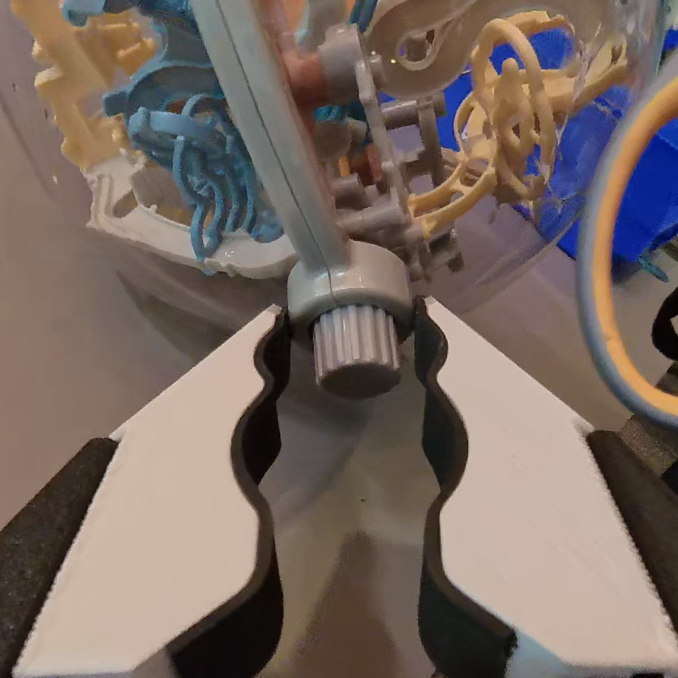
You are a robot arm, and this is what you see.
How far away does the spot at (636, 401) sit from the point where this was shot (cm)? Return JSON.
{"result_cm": 11.8}
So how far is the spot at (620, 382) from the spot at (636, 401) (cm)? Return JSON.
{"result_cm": 0.5}
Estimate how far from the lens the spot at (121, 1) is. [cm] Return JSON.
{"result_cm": 12.6}
